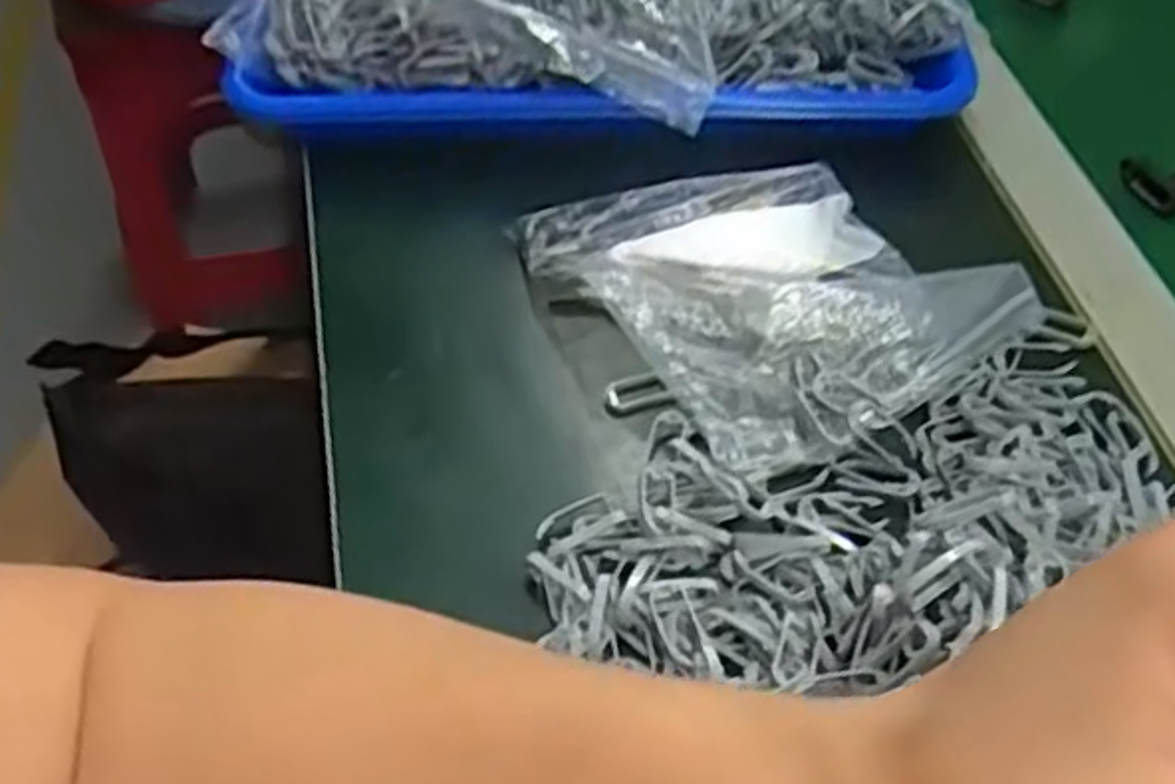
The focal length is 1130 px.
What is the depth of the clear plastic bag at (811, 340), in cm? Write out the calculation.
Edge pixels: (536, 294), (1037, 294)
Real span ≈ 19.7 cm
Apparent span = 1037 − 536 = 501 px
Depth = focal length × real span / apparent span = 1130 × 19.7 / 501 = 44.4 cm
